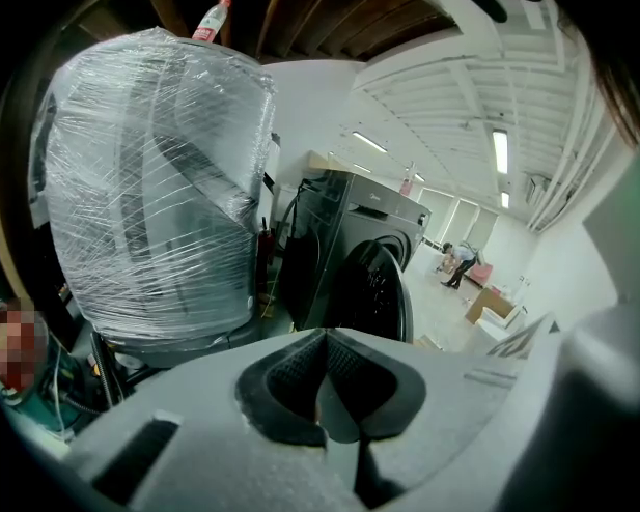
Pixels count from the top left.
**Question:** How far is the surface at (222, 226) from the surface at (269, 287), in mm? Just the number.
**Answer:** 806

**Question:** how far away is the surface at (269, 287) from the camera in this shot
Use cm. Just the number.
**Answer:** 108.8

